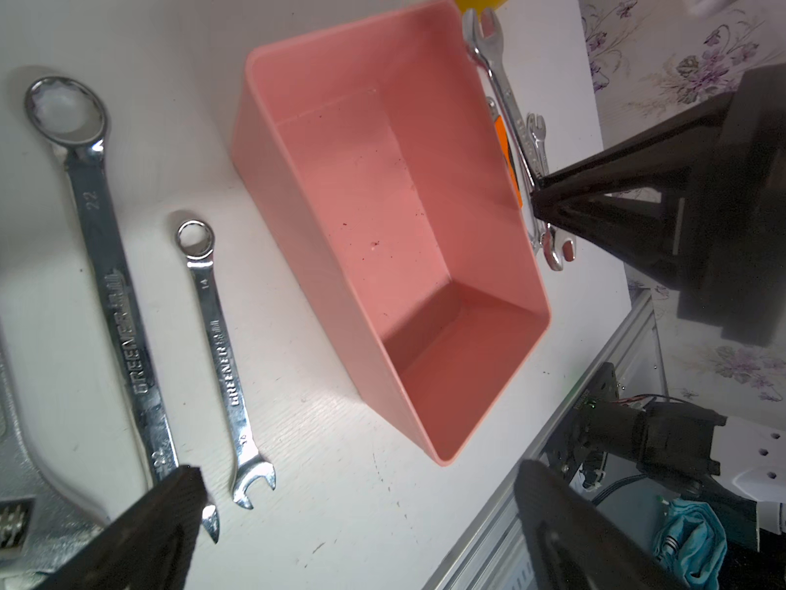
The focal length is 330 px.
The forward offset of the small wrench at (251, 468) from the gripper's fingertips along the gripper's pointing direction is 82 millimeters.
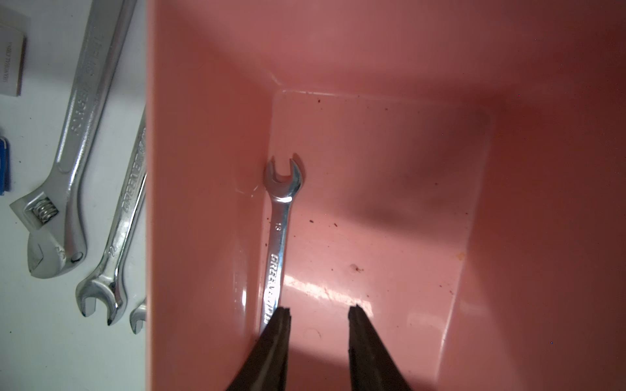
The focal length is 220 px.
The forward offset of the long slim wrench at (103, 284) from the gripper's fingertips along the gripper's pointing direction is 71 millimeters.
